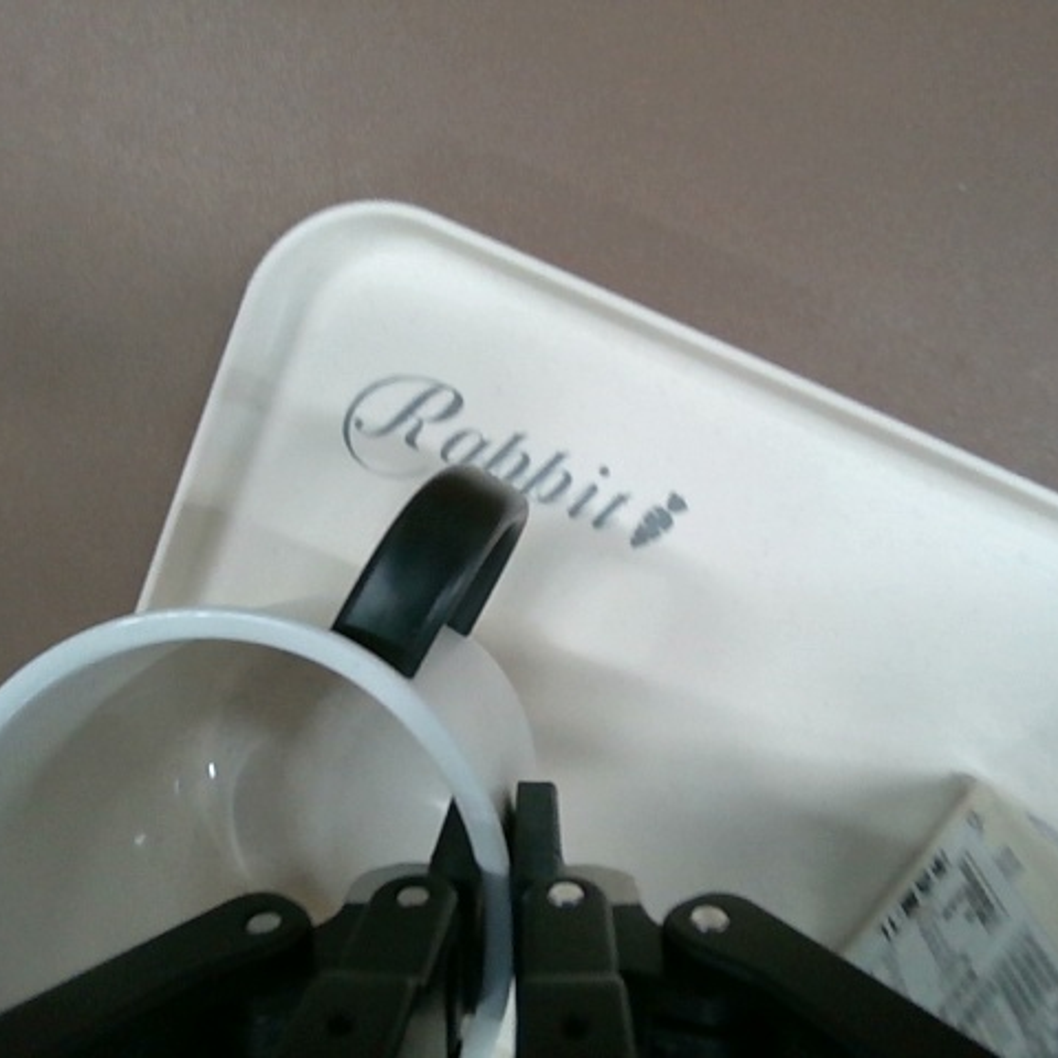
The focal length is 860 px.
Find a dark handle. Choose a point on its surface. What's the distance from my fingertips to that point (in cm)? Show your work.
Where the fingertips would meet: at (506, 861), depth ≈ 16.4 cm
Dark handle: at (428, 578), depth ≈ 14.1 cm
Ahead = object depth - fingertip depth = 14.1 - 16.4 = -2.3 cm
Right of the fingertips ≈ -1.1 cm
Down from the fingertips ≈ -5.6 cm
Straight-line distance = √(ahead² + right² + down²) = √((-2.3)² + (-1.1)² + (-5.6)²) = 6.2 cm
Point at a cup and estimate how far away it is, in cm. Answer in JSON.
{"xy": [179, 761], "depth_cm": 19.1}
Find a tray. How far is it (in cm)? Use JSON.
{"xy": [776, 618], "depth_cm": 20.9}
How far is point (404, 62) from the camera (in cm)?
20.0
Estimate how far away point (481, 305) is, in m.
0.203
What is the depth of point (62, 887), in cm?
16.1
